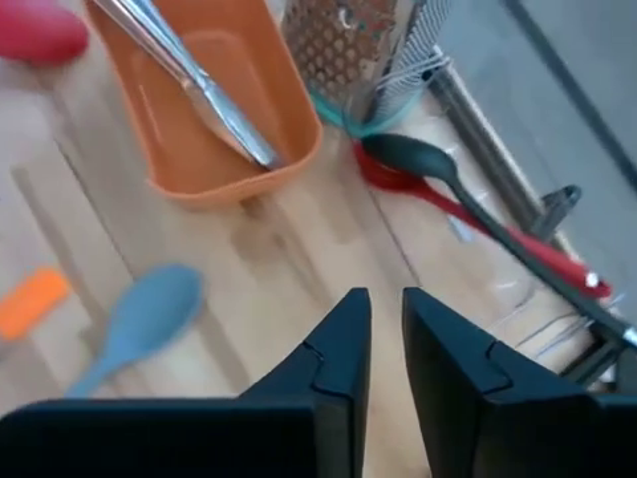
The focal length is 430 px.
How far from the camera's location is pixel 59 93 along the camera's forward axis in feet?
1.38

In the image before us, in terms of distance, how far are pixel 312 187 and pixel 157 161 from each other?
143 millimetres

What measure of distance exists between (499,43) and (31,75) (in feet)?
5.28

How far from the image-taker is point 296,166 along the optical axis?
0.35m

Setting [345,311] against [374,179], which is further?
[374,179]

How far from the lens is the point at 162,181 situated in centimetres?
38.5

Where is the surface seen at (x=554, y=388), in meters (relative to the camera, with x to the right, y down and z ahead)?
(0.033, 0.021, 0.059)

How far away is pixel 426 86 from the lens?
1.509 ft

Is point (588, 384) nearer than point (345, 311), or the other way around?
point (345, 311)

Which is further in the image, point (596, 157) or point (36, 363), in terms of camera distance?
point (596, 157)

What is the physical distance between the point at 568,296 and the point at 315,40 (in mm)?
316

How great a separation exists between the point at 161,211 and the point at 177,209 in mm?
14

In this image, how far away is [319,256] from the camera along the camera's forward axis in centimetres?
42.2

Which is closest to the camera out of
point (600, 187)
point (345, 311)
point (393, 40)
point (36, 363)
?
point (345, 311)

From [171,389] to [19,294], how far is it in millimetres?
147

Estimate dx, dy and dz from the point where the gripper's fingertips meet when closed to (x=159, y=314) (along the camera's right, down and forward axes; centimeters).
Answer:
(-15.2, 4.5, 26.7)

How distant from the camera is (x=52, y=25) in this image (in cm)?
41.0

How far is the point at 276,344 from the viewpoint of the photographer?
1.307ft

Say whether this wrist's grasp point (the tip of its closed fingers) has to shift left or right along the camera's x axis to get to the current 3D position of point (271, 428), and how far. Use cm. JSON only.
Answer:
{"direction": "left", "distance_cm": 2.3}

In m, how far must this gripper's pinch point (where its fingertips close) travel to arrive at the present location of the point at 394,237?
0.33

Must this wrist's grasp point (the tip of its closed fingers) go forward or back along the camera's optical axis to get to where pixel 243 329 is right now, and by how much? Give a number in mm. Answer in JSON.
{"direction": "forward", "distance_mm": 289}

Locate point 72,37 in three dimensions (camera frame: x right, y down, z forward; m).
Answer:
(-0.227, -0.187, 0.418)

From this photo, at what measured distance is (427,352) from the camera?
0.277 feet

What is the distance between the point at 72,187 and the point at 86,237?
4.7 cm

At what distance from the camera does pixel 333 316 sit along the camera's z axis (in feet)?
0.29

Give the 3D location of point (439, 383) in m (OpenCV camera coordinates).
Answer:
(0.022, 0.026, 0.078)

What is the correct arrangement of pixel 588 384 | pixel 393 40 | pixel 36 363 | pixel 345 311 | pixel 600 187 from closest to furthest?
pixel 345 311 < pixel 393 40 < pixel 36 363 < pixel 588 384 < pixel 600 187
